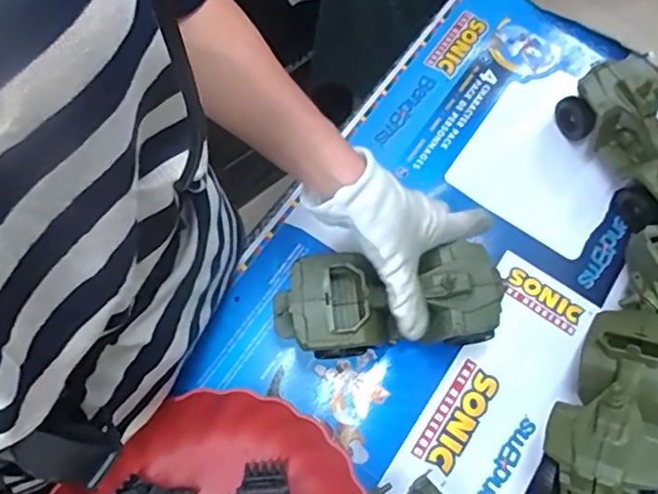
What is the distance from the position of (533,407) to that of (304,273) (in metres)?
0.23

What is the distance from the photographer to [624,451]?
0.37m

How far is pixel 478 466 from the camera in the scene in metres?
0.49

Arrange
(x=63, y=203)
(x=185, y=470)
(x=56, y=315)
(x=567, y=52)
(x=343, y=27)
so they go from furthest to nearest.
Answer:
(x=343, y=27)
(x=567, y=52)
(x=185, y=470)
(x=56, y=315)
(x=63, y=203)

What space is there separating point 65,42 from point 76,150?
44mm

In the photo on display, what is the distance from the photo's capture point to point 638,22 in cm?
66.8

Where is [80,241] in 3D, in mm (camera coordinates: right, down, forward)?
(-107, -2, 256)

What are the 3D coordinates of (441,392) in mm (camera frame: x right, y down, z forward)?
(101, 130, 511)

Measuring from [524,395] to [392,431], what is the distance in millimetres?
123

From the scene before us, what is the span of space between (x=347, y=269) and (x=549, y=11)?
41.0cm

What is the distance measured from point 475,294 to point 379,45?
584 millimetres

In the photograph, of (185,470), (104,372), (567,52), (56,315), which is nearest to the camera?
(56,315)

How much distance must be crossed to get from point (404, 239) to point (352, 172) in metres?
0.07

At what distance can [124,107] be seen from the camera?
238 millimetres

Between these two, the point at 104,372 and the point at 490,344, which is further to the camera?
the point at 490,344

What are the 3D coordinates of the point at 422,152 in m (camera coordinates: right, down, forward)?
(0.097, -0.098, 0.596)

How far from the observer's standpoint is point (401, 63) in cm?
62.7

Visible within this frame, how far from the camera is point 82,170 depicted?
0.23 m

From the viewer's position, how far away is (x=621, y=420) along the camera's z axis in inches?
14.91

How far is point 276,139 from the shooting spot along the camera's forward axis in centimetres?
41.1

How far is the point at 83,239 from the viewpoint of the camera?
256 millimetres

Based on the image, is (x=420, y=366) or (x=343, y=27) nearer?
(x=420, y=366)

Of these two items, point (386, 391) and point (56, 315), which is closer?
point (56, 315)
